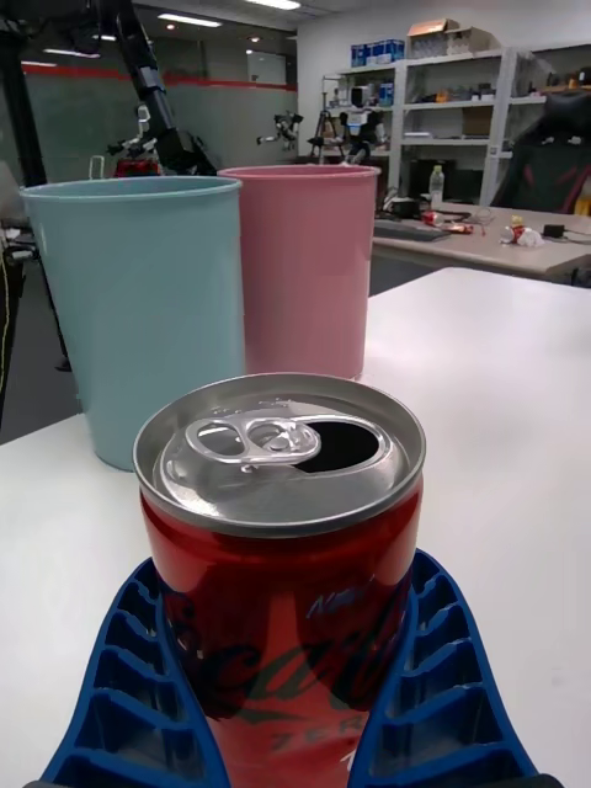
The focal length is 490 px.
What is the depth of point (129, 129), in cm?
642.3
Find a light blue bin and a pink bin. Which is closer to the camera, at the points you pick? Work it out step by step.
Light blue bin: at (142, 297), depth ≈ 33.5 cm
Pink bin: at (307, 250), depth ≈ 44.9 cm
Depths: 33.5 < 44.9
Answer: light blue bin
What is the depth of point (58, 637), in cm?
27.7
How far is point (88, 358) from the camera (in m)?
0.367
